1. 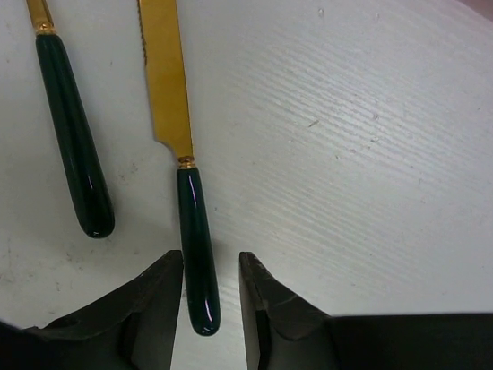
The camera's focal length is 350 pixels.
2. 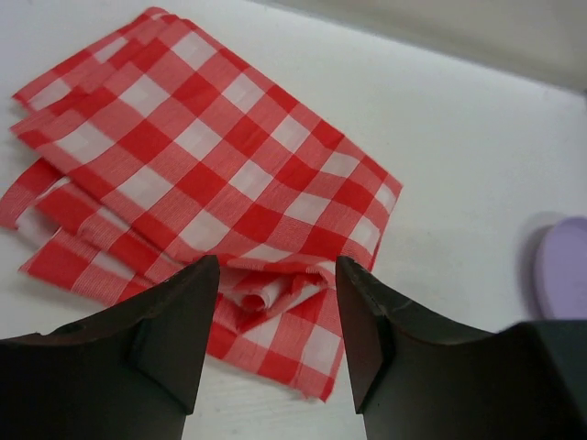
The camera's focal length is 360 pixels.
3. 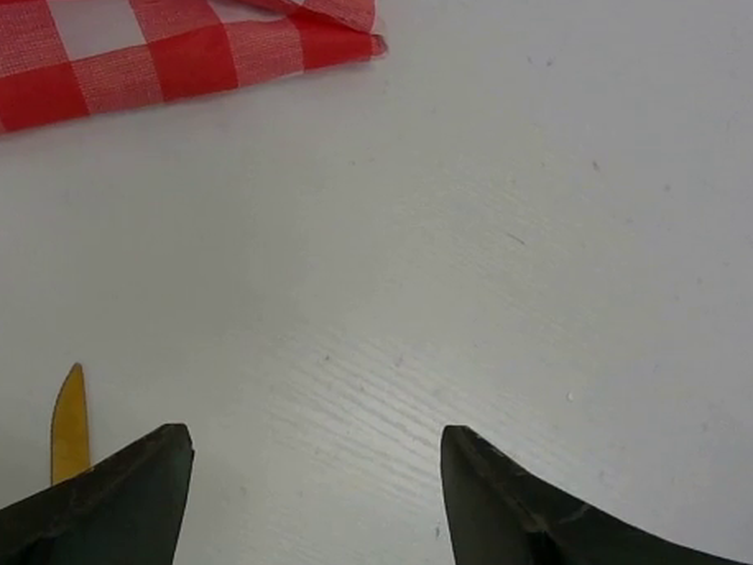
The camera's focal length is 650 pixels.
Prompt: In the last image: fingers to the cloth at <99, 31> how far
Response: 20.7 cm.

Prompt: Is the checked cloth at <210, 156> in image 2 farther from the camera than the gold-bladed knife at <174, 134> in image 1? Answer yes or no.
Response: Yes.

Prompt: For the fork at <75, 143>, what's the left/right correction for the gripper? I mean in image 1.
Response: Left by 5.6 cm.

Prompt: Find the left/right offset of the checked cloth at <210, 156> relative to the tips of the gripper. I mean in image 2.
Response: Left by 6.6 cm.

